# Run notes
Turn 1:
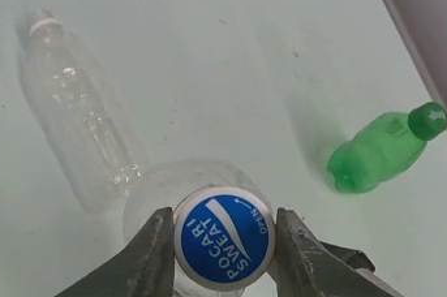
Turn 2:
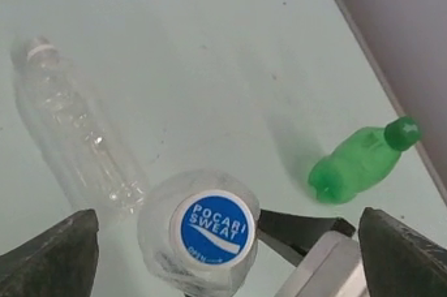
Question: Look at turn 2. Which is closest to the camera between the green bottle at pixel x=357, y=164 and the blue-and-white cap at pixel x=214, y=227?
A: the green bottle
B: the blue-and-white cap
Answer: B

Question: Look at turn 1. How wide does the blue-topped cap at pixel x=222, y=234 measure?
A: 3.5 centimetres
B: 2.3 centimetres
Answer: B

